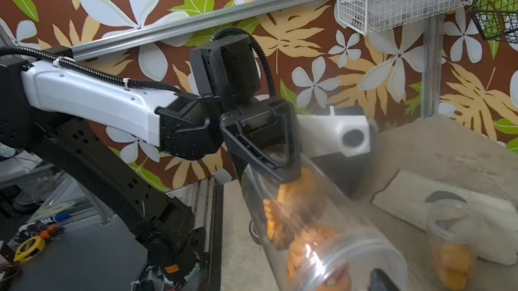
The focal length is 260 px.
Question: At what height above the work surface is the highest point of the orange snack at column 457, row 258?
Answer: Approx. 2.9 inches.

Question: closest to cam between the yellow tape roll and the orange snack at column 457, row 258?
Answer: The orange snack.

